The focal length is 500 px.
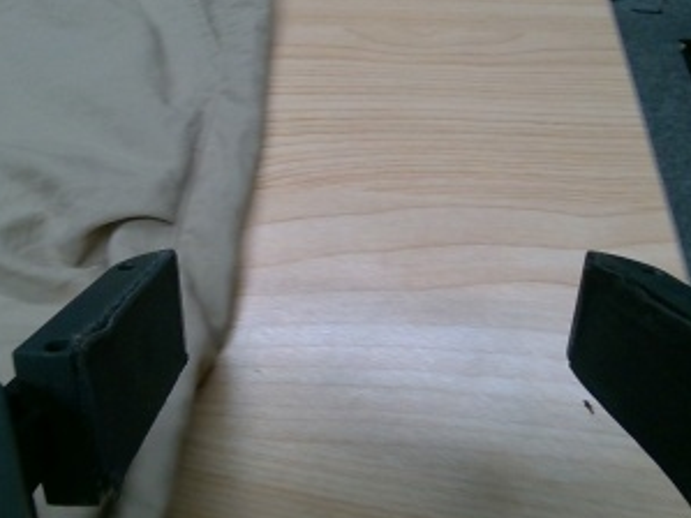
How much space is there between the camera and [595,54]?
21.1cm

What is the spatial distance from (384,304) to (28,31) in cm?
22.8

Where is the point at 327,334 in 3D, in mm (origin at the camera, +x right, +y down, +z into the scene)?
(-5, 22, 147)

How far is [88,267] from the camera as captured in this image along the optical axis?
0.161m

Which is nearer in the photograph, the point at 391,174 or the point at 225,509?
the point at 225,509

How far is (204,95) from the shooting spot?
0.682ft

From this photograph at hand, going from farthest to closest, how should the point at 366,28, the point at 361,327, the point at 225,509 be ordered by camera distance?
the point at 366,28 > the point at 361,327 > the point at 225,509

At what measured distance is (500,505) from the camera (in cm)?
12.0

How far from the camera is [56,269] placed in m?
0.162

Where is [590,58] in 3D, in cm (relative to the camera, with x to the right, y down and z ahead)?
(10.1, -8.3, 20.9)

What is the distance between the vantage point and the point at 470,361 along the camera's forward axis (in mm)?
140

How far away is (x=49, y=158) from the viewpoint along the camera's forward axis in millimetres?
189

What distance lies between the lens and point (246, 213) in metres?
0.172

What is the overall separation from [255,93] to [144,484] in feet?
0.494

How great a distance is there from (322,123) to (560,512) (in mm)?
148

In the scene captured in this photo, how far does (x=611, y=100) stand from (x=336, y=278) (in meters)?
0.131

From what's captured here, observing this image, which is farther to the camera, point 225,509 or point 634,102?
point 634,102

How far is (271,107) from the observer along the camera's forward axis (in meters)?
0.202

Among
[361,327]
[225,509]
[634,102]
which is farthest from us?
[634,102]

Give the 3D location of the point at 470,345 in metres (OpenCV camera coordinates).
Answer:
(0.035, 0.025, 0.143)

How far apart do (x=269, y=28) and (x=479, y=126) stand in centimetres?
11.1

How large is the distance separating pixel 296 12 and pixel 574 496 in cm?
22.4

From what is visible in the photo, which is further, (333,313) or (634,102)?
(634,102)
